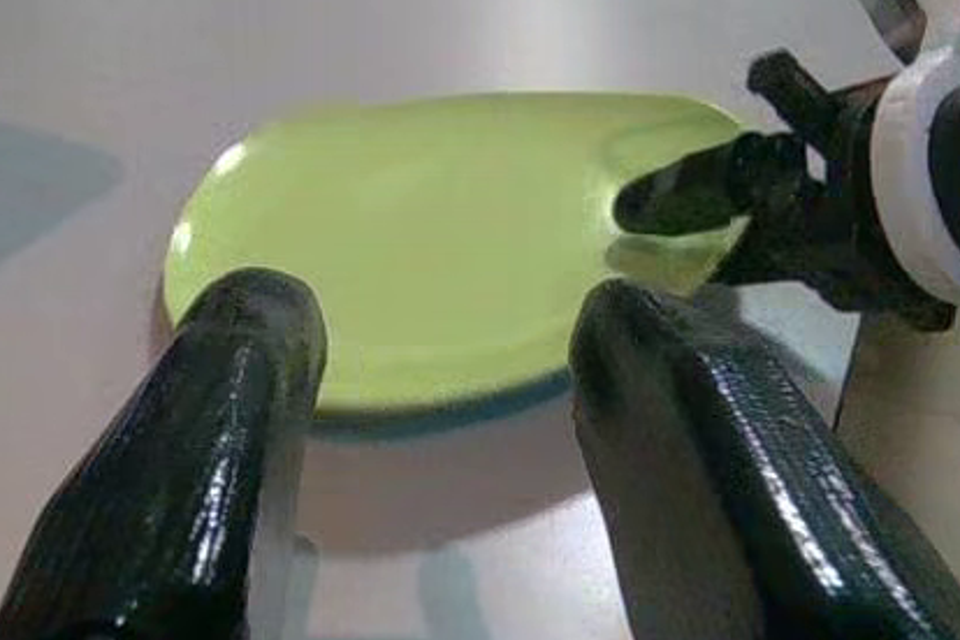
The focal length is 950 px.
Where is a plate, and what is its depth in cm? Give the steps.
Pixel: (430, 235)
Edge pixels: (163, 275), (739, 234)
Apparent size = sqrt((739 - 163)^2 + (275 - 234)^2) = 577 px
Actual size ≈ 20.0 cm
Distance from the camera = focal length * actual size / apparent size = 950 * 20.0 / 577 = 32.9 cm
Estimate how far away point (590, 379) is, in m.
0.096
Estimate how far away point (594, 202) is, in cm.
36.2
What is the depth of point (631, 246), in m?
0.333
